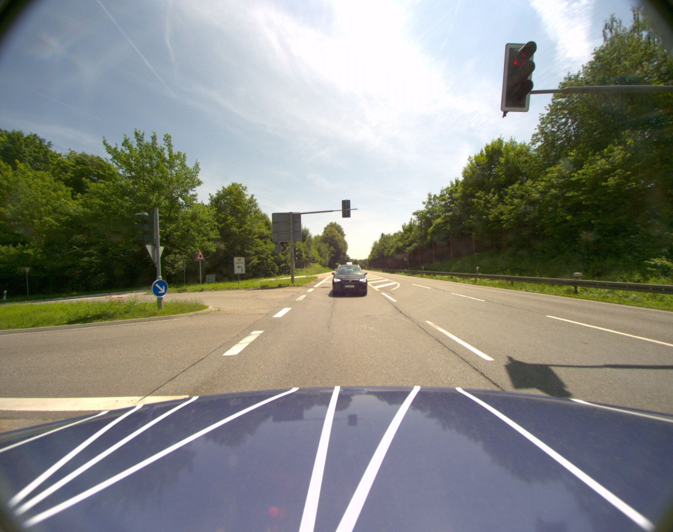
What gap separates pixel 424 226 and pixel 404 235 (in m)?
8.43

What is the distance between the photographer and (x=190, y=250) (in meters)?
30.5

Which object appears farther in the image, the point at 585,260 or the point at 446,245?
the point at 446,245

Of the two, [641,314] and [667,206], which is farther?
[667,206]

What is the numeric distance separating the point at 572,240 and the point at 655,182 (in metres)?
4.19

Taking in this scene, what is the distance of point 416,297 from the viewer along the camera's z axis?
11.5 meters

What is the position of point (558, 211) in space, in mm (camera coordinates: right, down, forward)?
(14480, -3731, 15526)

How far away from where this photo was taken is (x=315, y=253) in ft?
202

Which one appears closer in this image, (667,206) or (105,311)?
(105,311)

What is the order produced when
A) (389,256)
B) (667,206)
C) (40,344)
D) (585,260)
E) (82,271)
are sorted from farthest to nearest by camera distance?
(389,256)
(82,271)
(585,260)
(667,206)
(40,344)

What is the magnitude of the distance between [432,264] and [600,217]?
20.7 metres

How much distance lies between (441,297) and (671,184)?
43.2 feet

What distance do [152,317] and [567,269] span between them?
21049mm

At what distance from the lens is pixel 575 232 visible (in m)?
15.0

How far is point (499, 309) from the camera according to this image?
8.58m

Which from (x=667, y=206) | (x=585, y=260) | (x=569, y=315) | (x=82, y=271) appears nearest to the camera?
(x=569, y=315)

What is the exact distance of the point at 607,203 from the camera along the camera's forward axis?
13.6 meters

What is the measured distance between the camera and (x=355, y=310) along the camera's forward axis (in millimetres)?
8551

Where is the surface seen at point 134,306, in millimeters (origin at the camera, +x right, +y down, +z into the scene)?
(-7264, 1354, 8452)

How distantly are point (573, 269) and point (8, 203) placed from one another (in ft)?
144

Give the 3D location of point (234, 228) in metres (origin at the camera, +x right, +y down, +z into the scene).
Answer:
(-12.76, -4.91, 29.26)

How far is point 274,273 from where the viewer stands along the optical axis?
38.7 m

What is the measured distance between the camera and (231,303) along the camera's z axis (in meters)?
11.3
